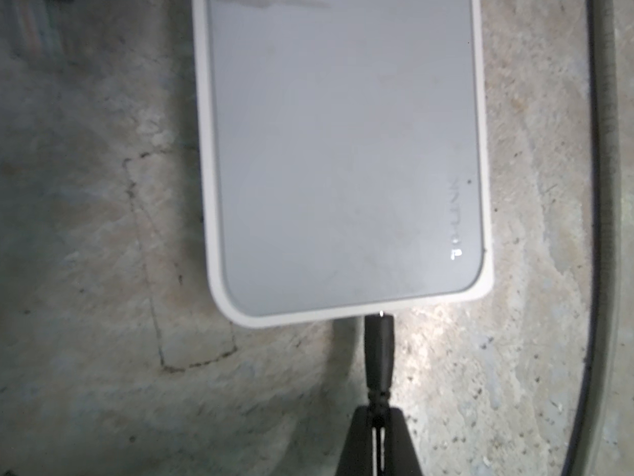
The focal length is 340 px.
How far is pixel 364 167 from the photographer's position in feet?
0.283

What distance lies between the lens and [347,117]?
8.6 centimetres

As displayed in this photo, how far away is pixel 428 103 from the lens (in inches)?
3.53

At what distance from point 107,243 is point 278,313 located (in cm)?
4.9

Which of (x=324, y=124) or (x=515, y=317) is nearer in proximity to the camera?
(x=324, y=124)

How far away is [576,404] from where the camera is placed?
11.3 cm

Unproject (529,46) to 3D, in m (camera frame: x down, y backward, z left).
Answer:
(-0.062, -0.107, -0.074)

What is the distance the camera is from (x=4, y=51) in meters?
0.095

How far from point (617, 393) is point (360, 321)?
4.15 inches

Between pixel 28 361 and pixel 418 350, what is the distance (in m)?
0.102

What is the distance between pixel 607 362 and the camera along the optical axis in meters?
0.108

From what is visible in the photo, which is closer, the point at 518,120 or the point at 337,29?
the point at 337,29

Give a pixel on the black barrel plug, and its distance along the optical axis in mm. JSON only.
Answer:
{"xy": [379, 350], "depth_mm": 91}

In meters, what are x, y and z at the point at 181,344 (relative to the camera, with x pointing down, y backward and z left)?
(0.026, -0.100, 0.035)

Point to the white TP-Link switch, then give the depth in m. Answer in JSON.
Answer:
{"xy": [341, 122], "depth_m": 0.086}

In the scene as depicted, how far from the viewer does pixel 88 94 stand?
0.097 meters

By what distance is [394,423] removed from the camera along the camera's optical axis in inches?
3.31

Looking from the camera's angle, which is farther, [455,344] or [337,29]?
[455,344]

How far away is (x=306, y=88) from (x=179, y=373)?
0.253 feet
